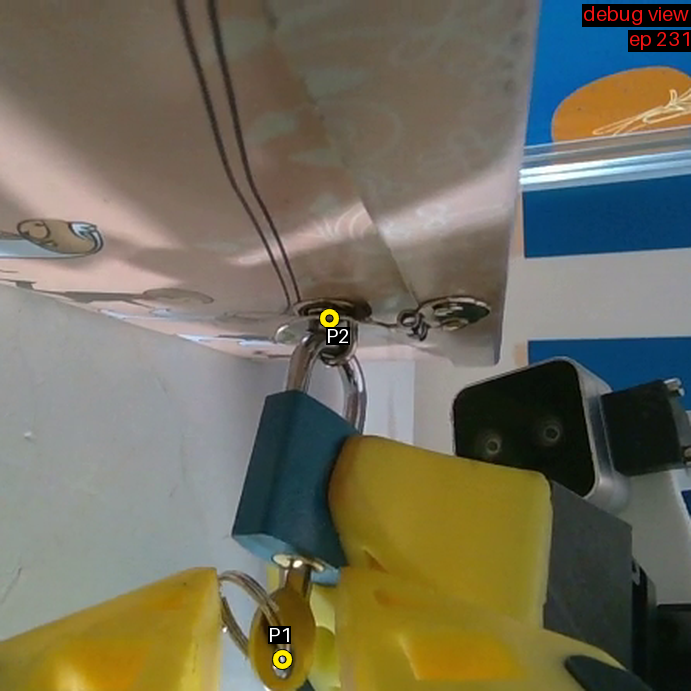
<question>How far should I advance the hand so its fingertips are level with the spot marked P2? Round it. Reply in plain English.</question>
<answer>About 4 centimetres along the axis.</answer>
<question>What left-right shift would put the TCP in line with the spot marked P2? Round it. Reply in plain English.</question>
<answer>Should be 1 centimetre to the right.</answer>
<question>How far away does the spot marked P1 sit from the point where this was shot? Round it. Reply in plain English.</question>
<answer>9 centimetres.</answer>
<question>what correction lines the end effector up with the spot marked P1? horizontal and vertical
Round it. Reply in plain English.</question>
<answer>Go 0 centimetres to the right and 1 centimetre down.</answer>
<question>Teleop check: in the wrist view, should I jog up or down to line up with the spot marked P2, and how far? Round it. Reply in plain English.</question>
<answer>Approximately 3 centimetres up.</answer>
